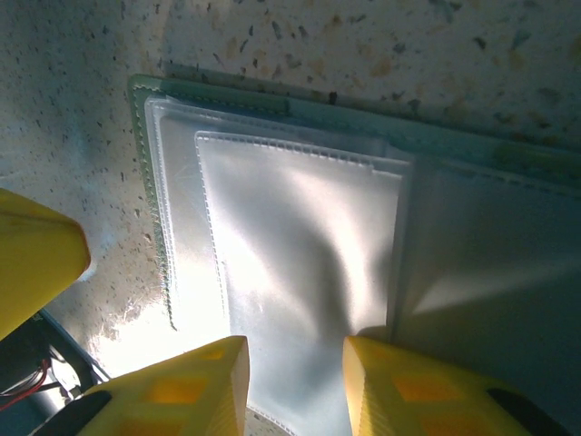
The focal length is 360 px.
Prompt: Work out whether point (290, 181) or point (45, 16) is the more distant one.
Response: point (45, 16)

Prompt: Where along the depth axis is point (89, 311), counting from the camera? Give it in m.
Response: 0.241

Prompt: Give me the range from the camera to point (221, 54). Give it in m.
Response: 0.090

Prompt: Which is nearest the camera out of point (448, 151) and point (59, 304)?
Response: point (448, 151)

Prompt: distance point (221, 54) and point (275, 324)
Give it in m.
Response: 0.077

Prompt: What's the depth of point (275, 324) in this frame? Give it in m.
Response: 0.107

